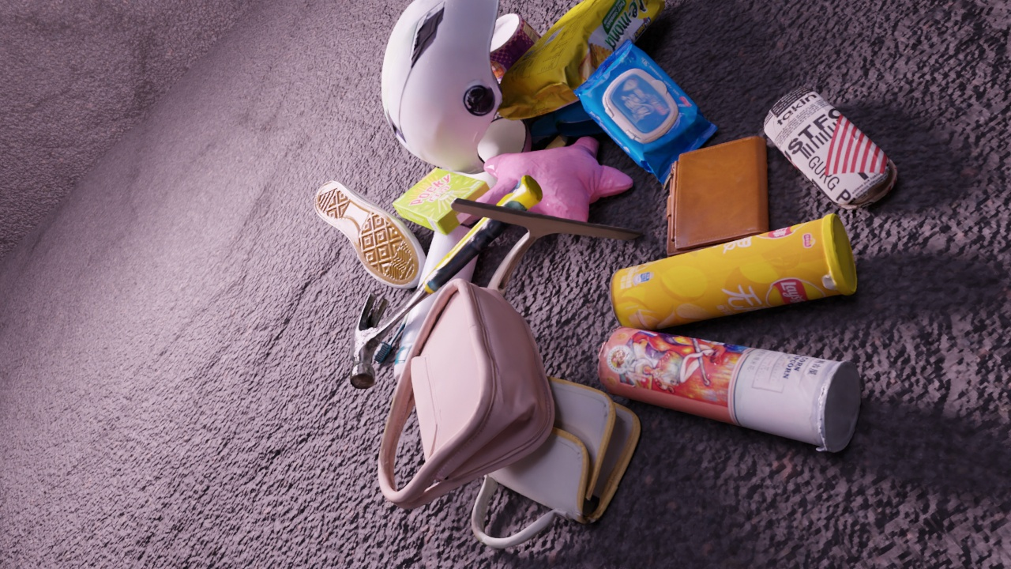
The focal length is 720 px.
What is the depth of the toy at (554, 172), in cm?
88.1
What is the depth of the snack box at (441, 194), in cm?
98.1
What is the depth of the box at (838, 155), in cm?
69.9
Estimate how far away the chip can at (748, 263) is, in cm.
67.9
